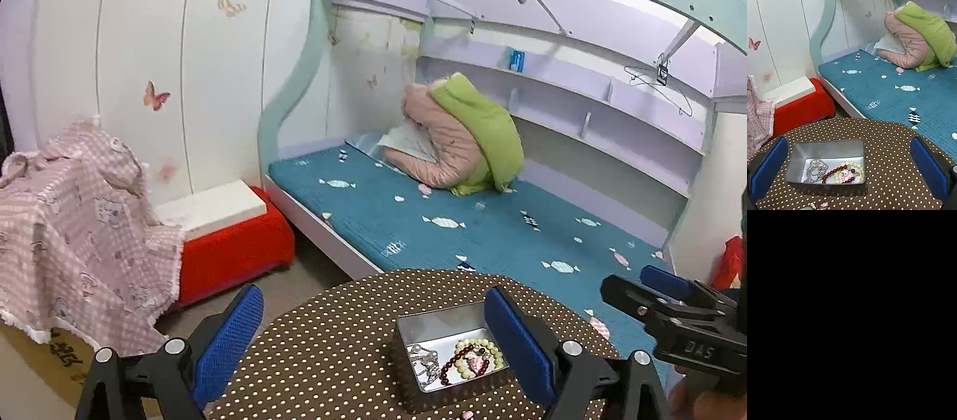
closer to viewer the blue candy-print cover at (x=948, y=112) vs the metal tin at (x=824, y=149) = The metal tin.
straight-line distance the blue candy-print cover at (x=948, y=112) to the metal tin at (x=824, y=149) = 75 cm.
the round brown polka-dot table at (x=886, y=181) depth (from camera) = 28 cm.
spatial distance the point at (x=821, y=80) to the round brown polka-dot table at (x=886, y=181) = 132 cm.
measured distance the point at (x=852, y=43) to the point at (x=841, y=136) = 141 cm.
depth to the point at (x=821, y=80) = 148 cm.
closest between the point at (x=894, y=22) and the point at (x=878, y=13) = The point at (x=894, y=22).
